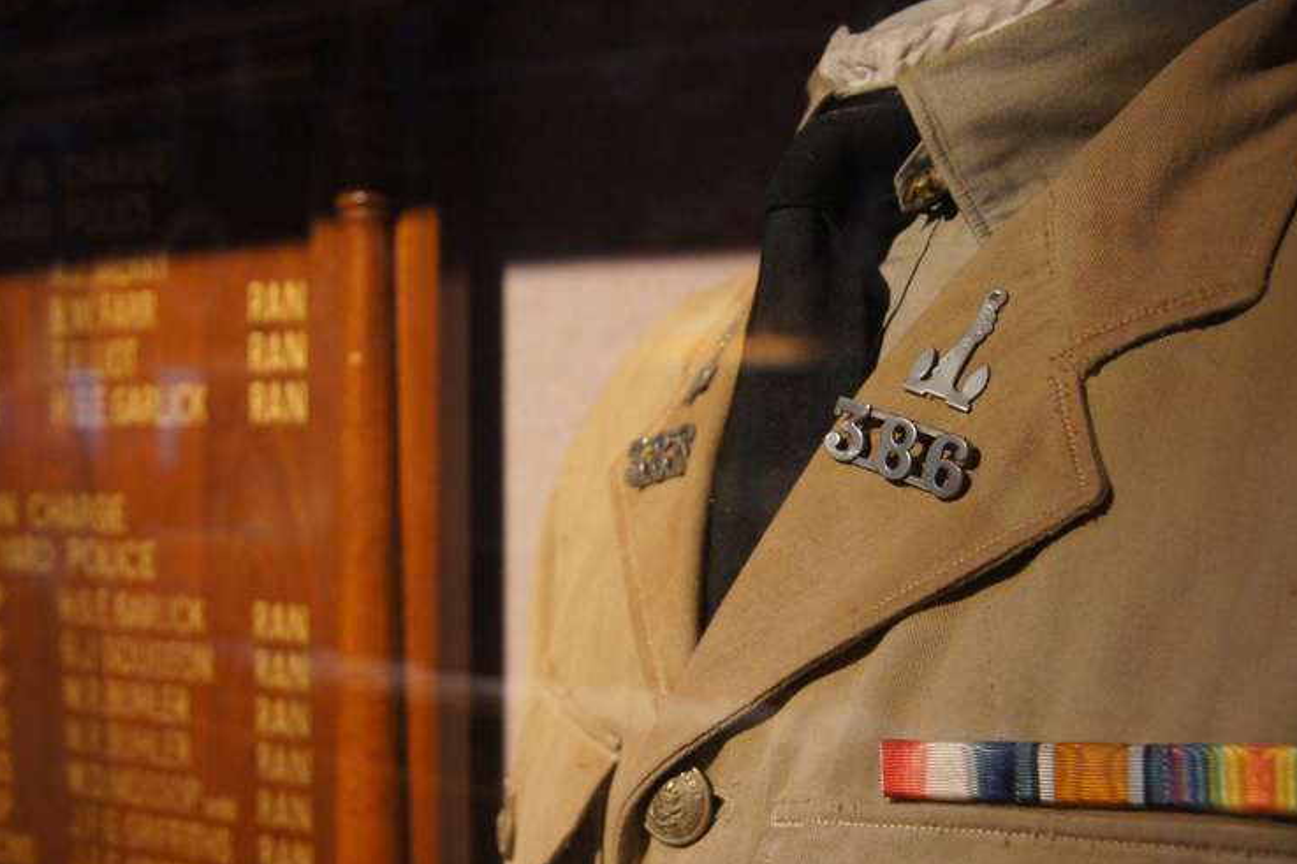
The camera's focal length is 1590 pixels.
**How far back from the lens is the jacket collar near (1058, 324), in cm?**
about 31.3 cm

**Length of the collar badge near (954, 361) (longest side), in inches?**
about 1.0 in

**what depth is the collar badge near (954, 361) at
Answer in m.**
about 0.323 m

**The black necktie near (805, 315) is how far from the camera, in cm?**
about 36.6 cm

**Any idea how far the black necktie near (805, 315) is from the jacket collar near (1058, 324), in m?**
about 0.071 m

